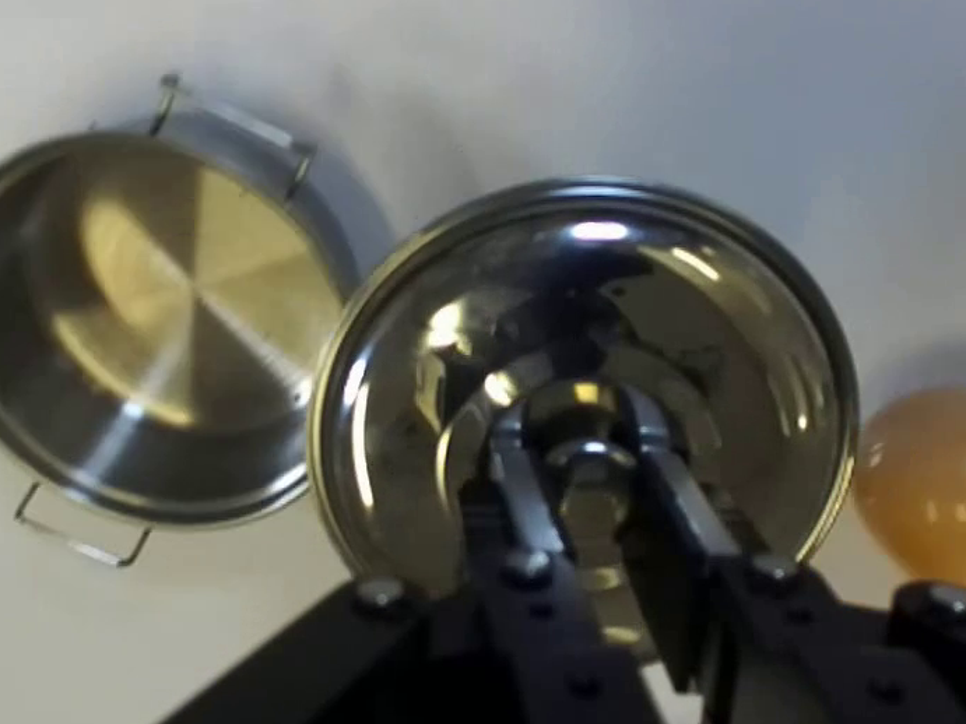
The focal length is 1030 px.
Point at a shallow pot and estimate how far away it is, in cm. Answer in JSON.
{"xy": [137, 333], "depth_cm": 27.2}
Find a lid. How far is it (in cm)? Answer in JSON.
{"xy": [580, 317], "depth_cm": 18.4}
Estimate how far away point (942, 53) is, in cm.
20.5
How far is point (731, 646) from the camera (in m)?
0.121
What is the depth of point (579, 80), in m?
0.221
